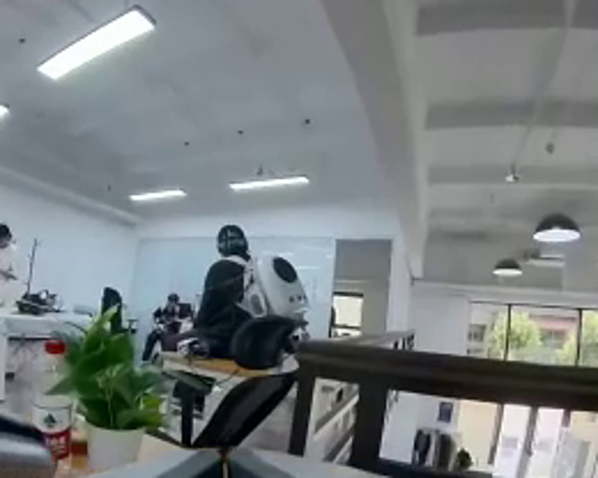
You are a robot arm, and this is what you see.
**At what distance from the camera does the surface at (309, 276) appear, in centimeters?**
It's about 588.8 centimeters away.

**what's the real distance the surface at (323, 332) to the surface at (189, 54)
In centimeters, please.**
448.1 centimeters

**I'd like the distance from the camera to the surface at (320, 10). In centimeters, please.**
The surface at (320, 10) sits about 303.8 centimeters away.

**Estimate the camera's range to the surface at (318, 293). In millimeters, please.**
5804 millimeters or so.

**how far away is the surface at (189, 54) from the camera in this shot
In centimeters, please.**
Roughly 356.9 centimeters.

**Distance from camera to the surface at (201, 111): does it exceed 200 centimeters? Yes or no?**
Yes.

